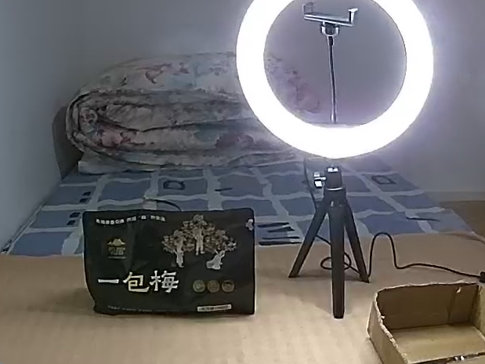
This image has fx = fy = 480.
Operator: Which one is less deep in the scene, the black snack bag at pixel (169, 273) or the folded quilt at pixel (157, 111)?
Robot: the black snack bag
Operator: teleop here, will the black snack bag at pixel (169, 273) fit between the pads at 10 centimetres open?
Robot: no
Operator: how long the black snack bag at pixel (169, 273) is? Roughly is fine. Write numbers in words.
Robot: twenty-four centimetres
